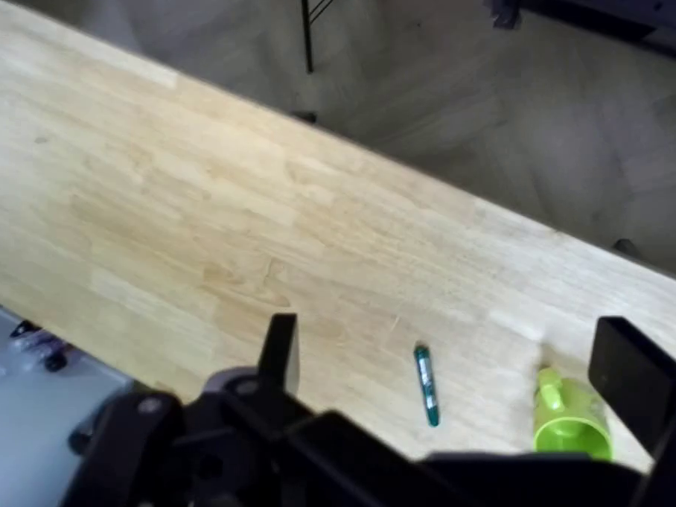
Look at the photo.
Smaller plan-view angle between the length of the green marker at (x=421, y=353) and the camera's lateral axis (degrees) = 76
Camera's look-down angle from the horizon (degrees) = 64
